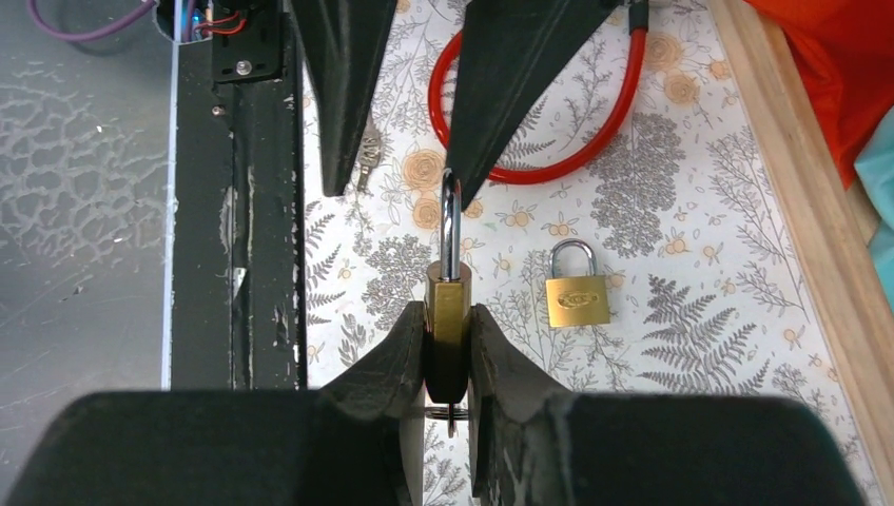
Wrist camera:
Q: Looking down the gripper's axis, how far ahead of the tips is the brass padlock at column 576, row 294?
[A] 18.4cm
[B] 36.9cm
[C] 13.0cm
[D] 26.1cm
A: [C] 13.0cm
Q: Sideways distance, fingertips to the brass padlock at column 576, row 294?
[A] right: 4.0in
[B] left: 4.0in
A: [A] right: 4.0in
